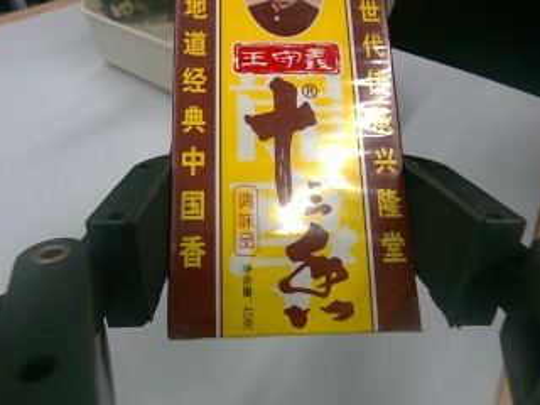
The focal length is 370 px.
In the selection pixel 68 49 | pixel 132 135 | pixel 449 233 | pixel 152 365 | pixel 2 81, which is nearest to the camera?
pixel 449 233

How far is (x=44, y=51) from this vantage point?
345 millimetres

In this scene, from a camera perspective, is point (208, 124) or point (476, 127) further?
point (476, 127)

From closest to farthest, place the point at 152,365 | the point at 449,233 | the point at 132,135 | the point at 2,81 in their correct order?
the point at 449,233 < the point at 152,365 < the point at 132,135 < the point at 2,81

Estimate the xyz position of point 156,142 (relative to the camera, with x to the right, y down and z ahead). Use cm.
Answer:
(-8.3, -4.4, 26.6)

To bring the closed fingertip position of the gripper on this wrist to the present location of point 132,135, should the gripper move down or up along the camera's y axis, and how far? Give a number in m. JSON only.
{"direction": "up", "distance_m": 0.045}

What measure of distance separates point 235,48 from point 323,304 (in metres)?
0.061

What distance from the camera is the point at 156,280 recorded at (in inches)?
2.81

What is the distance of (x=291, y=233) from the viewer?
0.253 ft

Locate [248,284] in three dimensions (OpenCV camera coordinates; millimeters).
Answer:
(-4, 17, 74)

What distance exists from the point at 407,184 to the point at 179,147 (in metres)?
0.050

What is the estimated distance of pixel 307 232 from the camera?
0.077m

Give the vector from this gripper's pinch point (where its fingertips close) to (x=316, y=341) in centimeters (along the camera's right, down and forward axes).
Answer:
(1.9, 7.1, 6.7)

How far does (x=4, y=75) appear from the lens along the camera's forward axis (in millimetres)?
312

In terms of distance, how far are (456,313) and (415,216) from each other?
0.79 inches

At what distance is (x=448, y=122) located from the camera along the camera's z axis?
31.4 centimetres

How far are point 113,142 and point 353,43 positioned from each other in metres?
0.219

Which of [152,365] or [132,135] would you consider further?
[132,135]

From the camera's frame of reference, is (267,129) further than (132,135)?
No

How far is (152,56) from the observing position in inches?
10.91

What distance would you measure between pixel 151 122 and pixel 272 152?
22.6 centimetres

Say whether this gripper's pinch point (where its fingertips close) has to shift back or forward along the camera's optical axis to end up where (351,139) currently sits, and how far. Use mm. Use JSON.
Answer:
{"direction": "back", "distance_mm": 25}

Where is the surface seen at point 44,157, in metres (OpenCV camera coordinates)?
(-0.153, -0.030, 0.245)

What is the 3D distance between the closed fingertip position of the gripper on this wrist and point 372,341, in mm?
110

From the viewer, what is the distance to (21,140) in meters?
0.255

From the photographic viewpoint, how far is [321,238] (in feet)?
0.254

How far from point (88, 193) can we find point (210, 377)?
0.138m
